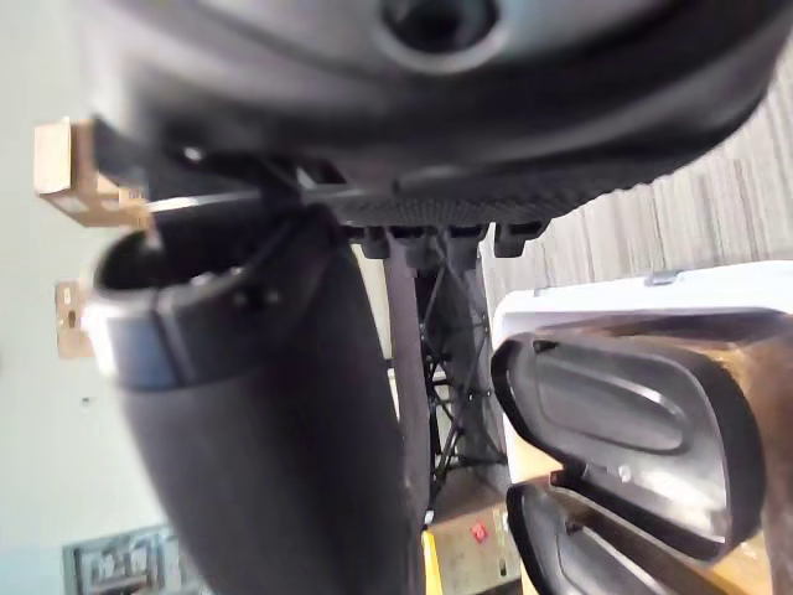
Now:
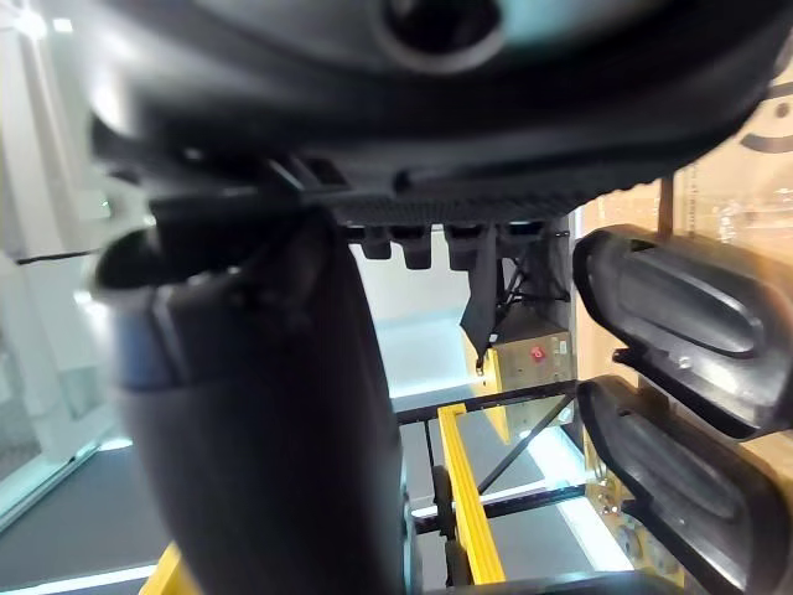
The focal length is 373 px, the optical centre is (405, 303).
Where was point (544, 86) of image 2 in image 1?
on the gripper
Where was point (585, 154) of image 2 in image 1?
on the gripper
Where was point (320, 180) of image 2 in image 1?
on the gripper
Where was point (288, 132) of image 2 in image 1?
on the gripper
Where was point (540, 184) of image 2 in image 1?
on the gripper
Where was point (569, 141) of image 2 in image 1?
on the gripper
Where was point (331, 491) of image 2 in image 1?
on the gripper
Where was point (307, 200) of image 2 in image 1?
on the gripper
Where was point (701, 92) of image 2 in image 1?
on the gripper
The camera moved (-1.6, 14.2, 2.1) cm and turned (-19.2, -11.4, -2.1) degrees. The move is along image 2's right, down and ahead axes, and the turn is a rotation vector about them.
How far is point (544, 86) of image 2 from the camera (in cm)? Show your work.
In image 1: it moves with the camera, so can't triangulate
Depth by eye ≈ 5.0 cm
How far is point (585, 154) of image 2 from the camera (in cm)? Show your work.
In image 1: it moves with the camera, so can't triangulate
Depth by eye ≈ 5.6 cm
